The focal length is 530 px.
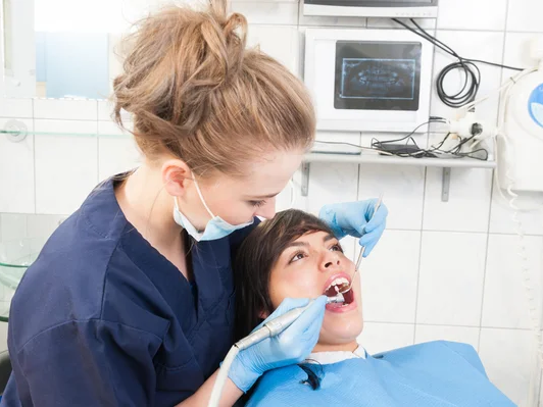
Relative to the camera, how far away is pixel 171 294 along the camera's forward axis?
3.90 ft

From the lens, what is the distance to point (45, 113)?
2.32 metres

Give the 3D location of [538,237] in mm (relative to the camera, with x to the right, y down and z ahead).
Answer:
(1150, 145, 2283)

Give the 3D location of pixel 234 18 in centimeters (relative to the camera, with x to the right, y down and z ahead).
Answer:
(-7, -34, 99)

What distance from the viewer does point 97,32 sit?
7.48 feet

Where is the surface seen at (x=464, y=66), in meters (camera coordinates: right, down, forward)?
(0.80, -0.56, 2.19)

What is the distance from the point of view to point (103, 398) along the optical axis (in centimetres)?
99

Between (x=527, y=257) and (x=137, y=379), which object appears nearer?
(x=137, y=379)

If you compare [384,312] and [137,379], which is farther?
[384,312]

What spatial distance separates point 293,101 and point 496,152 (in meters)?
1.50

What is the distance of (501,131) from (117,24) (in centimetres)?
166

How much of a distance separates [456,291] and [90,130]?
1743mm

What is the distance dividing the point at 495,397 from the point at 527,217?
3.89 ft

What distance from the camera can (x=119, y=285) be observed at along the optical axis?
1.02 m

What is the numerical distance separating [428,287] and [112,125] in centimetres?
154

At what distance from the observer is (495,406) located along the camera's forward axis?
4.20 ft

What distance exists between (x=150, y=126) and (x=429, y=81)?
1.51 meters

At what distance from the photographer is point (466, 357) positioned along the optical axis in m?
1.52

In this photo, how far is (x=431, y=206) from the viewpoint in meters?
2.29

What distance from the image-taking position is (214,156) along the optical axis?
99cm
